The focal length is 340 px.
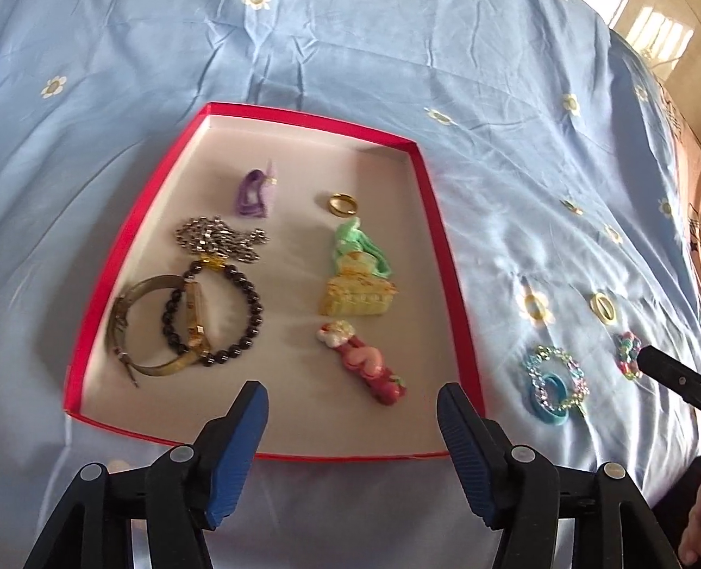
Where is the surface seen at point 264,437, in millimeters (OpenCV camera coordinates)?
(-43, 76, 150)

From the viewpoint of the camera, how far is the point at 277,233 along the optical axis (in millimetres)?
230

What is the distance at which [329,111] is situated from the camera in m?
0.35

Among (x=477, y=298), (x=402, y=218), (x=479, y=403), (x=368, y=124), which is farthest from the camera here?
(x=368, y=124)

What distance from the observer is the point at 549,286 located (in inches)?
11.10

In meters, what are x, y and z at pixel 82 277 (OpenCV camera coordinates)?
(-0.166, -0.007, 0.159)

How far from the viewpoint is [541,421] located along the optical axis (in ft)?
0.59

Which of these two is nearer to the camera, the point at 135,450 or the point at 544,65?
the point at 135,450

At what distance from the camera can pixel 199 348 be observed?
156 mm

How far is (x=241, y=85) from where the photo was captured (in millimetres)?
372

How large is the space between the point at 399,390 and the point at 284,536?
98 mm

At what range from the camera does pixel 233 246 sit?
0.21m

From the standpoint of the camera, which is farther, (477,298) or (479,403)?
(477,298)

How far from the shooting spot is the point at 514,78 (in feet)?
1.54

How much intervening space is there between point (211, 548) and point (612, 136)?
2.965 feet

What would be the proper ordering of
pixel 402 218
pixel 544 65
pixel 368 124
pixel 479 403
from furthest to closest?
pixel 544 65 → pixel 368 124 → pixel 402 218 → pixel 479 403

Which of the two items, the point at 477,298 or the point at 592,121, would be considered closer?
the point at 477,298

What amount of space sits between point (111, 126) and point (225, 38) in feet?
0.68

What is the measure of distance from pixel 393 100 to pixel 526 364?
0.38 m

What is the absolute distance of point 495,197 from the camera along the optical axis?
1.105 ft

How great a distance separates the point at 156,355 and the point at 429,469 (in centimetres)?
15.8

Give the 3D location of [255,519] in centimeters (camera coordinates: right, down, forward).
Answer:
(-4.5, 10.9, 12.4)

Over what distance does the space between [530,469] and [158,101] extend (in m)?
0.47
